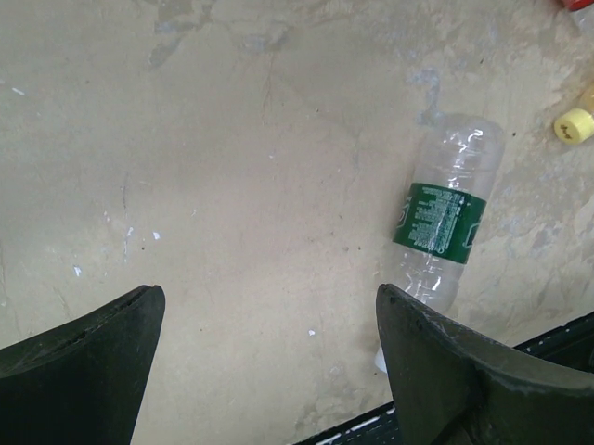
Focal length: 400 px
[request] In the picture, if the green label at (443, 210) slid a little to the right, would the sideways gap between the green label at (443, 210) and the yellow cap at (574, 125) widen? Answer in JSON.
[reply] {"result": "no"}
[request] If the camera were centred on the yellow cap at (574, 125) and should pan to centre the green label at (443, 210), which pan direction would be an error, left or right? Answer in JSON.
[reply] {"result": "right"}
[request] If objects were handed over in order from the top of the image to the bottom, which of the green label at (443, 210) or the yellow cap at (574, 125) would be handed over first? Answer in JSON.
[reply] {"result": "the yellow cap"}
